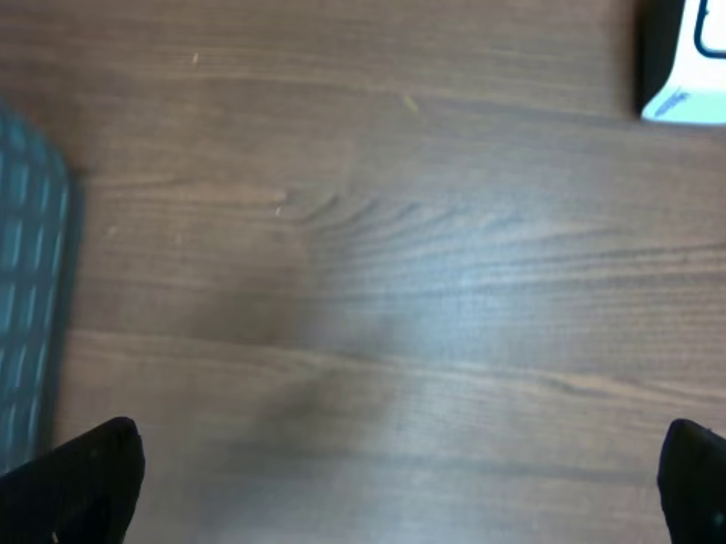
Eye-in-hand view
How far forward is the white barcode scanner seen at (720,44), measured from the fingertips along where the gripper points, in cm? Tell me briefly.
31.3 centimetres or so.

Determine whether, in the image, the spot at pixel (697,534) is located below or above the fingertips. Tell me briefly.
In the image, the spot at pixel (697,534) is below the fingertips.

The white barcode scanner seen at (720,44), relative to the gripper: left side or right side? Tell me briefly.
Right!

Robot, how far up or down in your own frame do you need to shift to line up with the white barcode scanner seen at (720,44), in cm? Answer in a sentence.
Shift 6.7 centimetres up to line up.

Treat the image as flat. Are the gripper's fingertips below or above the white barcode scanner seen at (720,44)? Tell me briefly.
In the image, the gripper's fingertips are below the white barcode scanner seen at (720,44).

